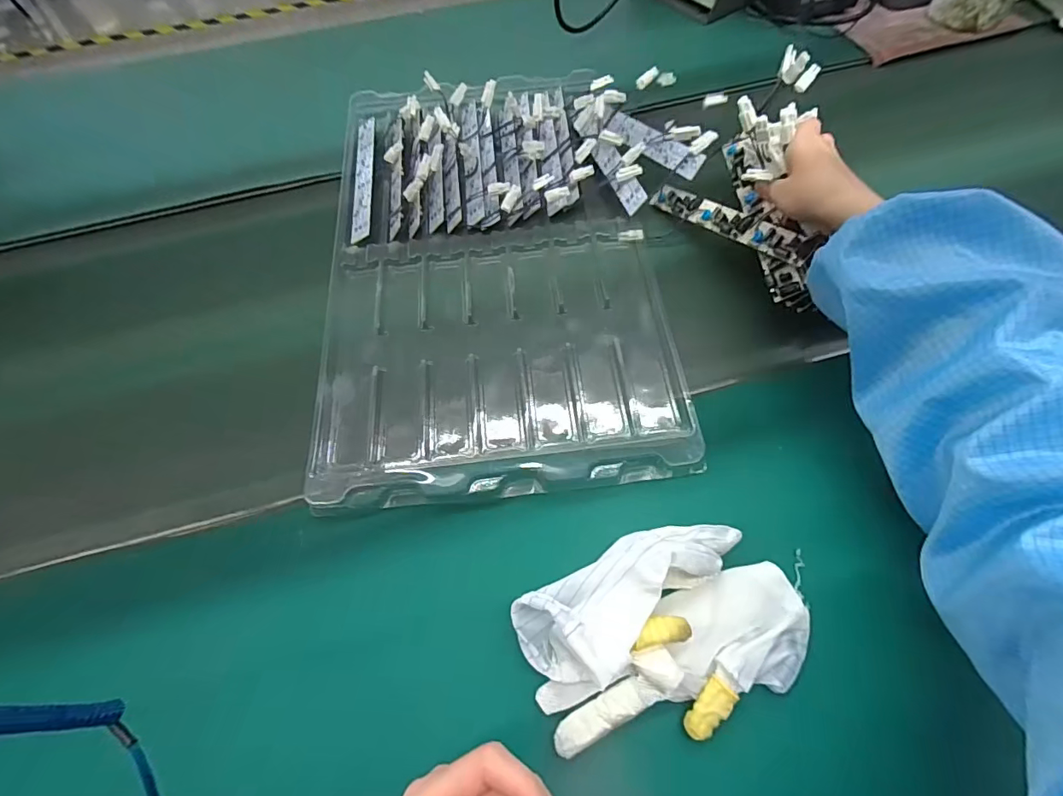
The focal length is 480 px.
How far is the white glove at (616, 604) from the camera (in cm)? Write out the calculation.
Edges: (525, 658), (741, 532)
True size ≈ 17.2 cm
Size in the image = √((741 - 525)² + (658 - 532)²) = 250 px
Distance from the camera = focal length × true size / size in the image = 480 × 17.2 / 250 = 33.0 cm
